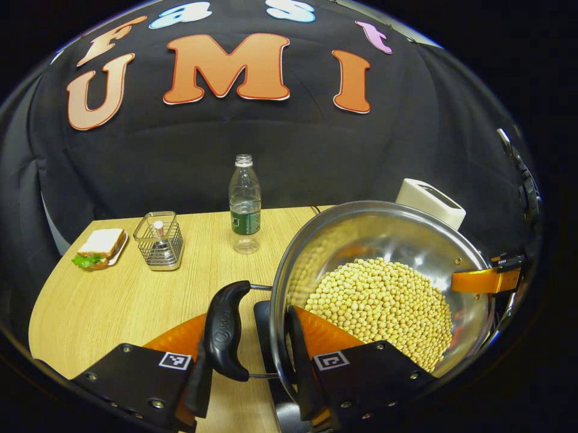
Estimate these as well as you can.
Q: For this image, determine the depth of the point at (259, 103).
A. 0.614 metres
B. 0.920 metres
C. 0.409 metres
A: C
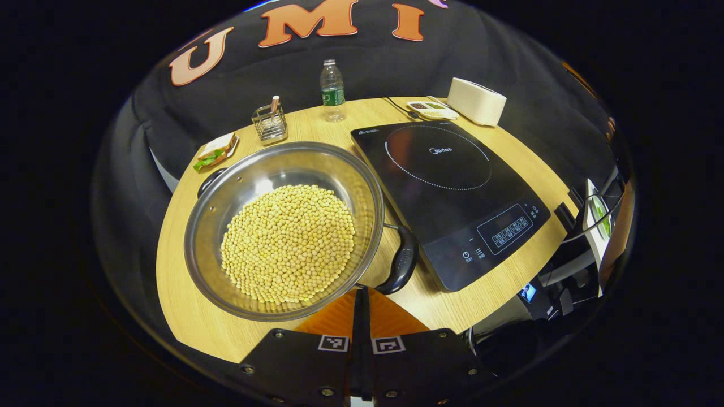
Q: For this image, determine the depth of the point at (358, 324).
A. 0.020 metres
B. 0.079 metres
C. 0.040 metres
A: B
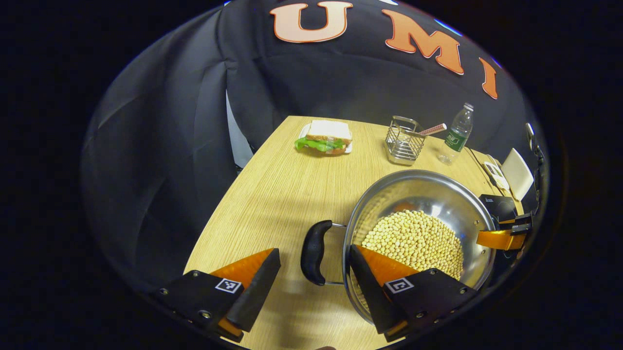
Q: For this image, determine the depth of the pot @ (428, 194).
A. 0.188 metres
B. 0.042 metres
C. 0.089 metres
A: A
